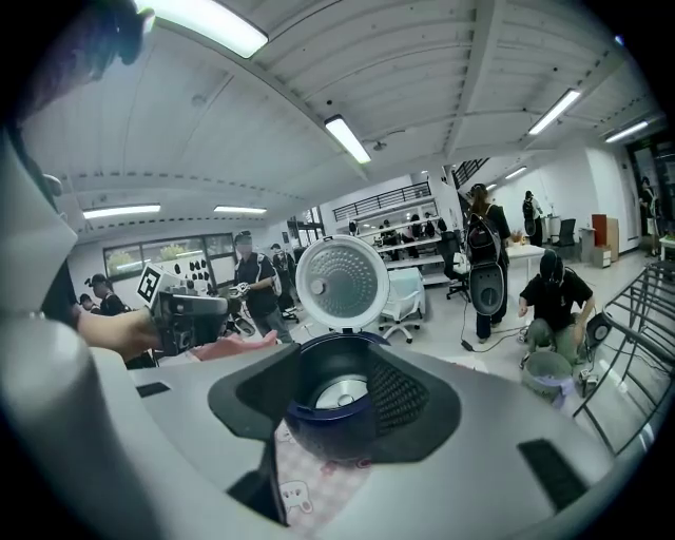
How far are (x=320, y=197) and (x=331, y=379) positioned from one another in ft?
14.593

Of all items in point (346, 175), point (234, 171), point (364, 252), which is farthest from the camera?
point (346, 175)

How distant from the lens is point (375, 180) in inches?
138.22

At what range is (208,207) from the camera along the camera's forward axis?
297.7cm

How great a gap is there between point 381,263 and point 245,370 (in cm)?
36.3

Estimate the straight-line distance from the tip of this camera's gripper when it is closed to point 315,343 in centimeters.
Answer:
34.8

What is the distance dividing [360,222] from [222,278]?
4131 mm

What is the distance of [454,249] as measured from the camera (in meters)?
2.396

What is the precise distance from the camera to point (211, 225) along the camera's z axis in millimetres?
3742

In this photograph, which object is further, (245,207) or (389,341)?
(245,207)

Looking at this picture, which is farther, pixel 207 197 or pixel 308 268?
pixel 207 197

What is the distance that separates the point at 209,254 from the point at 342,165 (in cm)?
415.0

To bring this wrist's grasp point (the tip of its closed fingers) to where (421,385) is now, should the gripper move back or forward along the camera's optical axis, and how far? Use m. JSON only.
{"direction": "back", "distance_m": 0.047}

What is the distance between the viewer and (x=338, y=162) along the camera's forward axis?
2.757m

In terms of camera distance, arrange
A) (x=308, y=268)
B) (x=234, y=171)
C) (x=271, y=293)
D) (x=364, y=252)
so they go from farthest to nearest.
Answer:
(x=234, y=171) → (x=271, y=293) → (x=308, y=268) → (x=364, y=252)

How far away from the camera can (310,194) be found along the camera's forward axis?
413.8 cm

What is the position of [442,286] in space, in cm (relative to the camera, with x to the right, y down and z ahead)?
(217.4, 37.3, 292.4)

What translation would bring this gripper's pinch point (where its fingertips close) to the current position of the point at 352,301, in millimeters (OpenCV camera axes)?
(52, 39, 334)

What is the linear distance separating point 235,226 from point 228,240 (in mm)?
519

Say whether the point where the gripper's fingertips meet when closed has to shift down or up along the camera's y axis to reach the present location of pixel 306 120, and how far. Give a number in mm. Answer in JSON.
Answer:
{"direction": "up", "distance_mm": 1633}

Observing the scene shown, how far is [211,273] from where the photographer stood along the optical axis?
3.780m

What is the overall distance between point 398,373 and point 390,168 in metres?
4.205

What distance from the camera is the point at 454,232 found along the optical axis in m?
2.439

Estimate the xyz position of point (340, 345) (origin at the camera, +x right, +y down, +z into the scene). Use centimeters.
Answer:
(0.9, 21.4, 41.6)

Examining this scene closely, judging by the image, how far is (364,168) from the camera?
10.523 ft

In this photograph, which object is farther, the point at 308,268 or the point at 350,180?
the point at 350,180

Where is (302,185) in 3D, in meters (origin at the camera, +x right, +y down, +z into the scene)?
(-0.808, -1.946, 3.439)
